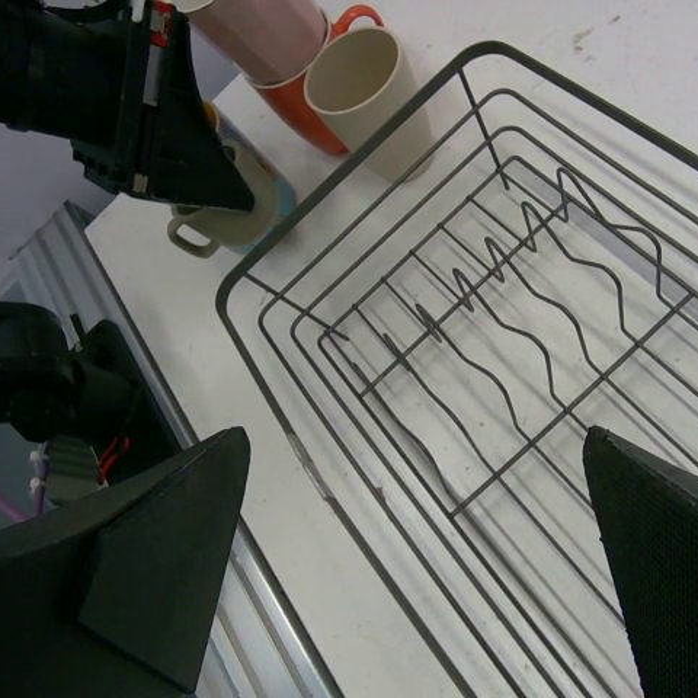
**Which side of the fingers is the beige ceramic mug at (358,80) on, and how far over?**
Roughly 4.6 centimetres left.

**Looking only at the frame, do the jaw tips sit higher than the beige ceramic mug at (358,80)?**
No.

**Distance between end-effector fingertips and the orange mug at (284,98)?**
The orange mug at (284,98) is 38.7 centimetres away.

